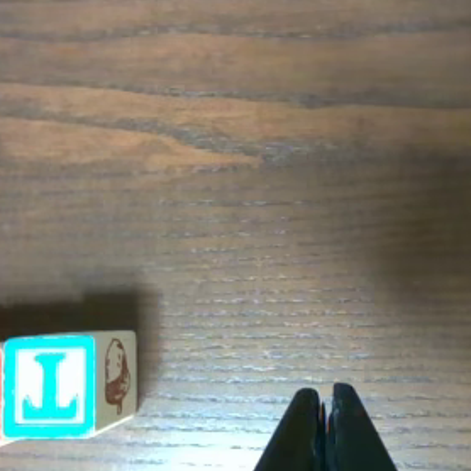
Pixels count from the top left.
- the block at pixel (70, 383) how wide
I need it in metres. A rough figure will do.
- About 0.04 metres, judging by the image.
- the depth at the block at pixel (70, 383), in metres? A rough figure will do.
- The camera is 0.16 metres from the block at pixel (70, 383).
